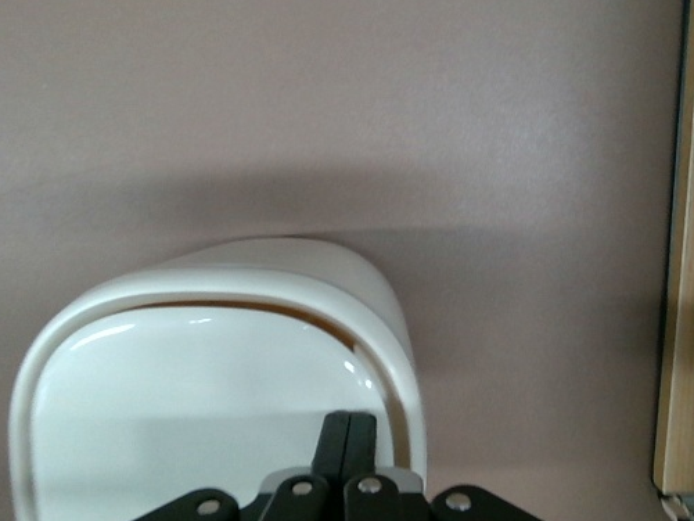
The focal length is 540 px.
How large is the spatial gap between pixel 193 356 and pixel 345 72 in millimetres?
166

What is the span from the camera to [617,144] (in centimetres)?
25.8

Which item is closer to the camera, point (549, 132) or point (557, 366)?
point (549, 132)

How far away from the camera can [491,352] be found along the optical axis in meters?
0.284

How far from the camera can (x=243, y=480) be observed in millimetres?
171

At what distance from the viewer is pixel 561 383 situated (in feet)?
0.931

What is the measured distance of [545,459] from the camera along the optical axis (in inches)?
11.51

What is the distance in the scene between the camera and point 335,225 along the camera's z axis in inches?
11.06

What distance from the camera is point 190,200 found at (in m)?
0.286

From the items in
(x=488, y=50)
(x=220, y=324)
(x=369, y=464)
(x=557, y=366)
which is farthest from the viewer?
(x=557, y=366)

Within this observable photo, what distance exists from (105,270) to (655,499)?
1.085 feet

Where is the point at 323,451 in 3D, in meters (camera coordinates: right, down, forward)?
(-0.005, 0.046, 0.130)

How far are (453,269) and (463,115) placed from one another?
3.12 inches

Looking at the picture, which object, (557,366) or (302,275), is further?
(557,366)

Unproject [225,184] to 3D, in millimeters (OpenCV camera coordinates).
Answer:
(-63, -40, 283)

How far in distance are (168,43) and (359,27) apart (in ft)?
0.318

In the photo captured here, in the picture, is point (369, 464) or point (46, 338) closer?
point (369, 464)

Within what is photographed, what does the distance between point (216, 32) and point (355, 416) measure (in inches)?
8.20

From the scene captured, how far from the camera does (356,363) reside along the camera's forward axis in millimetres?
159

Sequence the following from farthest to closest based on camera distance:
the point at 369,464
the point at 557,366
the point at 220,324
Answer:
the point at 557,366, the point at 220,324, the point at 369,464

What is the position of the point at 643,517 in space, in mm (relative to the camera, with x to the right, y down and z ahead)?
(169, 147, 293)

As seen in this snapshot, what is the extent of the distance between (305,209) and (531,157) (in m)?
0.119

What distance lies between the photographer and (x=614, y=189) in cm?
26.2
